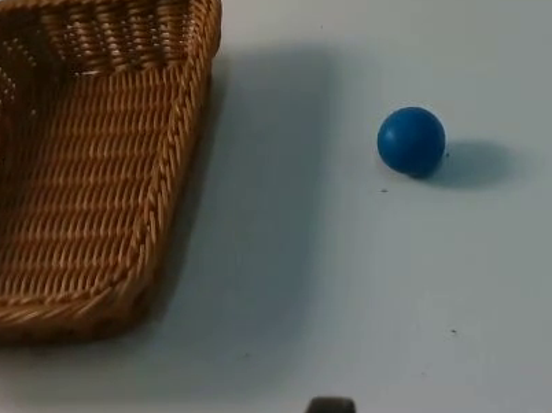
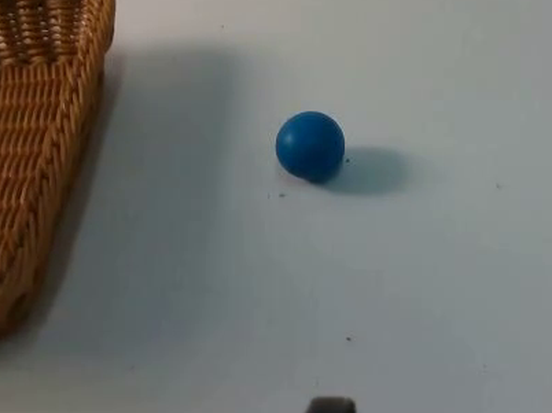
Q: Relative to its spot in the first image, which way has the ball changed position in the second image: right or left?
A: Left
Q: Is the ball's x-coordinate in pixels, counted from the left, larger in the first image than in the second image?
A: Yes
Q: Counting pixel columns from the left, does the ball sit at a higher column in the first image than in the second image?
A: Yes
